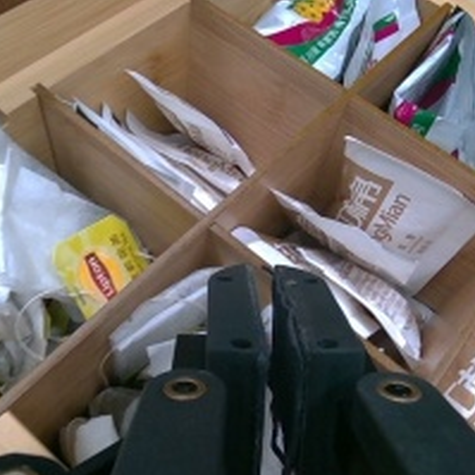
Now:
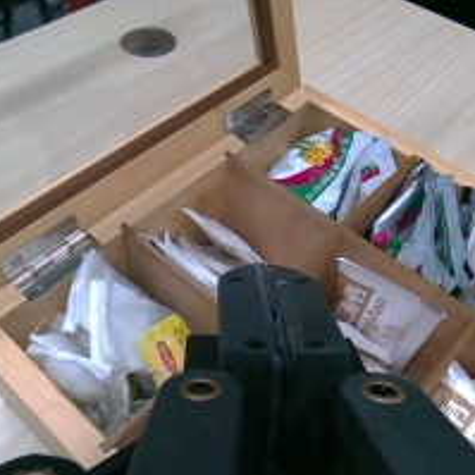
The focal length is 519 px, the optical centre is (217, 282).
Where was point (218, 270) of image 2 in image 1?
[181, 164]
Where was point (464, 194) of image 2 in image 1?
out of view
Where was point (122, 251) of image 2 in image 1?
[39, 126]
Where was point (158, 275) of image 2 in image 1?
[91, 161]
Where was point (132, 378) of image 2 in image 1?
[52, 306]
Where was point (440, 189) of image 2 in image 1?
out of view
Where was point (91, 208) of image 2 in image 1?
out of view
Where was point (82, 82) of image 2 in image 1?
out of view
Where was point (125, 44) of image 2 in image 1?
out of view
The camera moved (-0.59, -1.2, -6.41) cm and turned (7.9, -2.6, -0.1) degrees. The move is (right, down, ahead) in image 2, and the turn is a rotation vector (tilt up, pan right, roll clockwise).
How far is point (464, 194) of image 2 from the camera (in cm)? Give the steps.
Match in image 1: out of view, so can't triangulate
Estimated depth ≈ 25.5 cm
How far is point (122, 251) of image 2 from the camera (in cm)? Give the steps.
Match in image 1: (39, 126)
Lens distortion: small
With the camera's turn undone = (39, 126) rotated by (-7.9, 2.6, 0.1) degrees = (70, 203)
Shift in x = 70 - 122 = -52 px
Pixels from centre = 70 - 217 = -147 px
Depth = (focal length * move right - pixels from centre * move ahead) / shift = (519 * (-0.59) - (-147) * (-6.41)) / (-52) = (-306.21 - 942.27) / (-52) = -1248.48 / (-52) = 24.0 cm
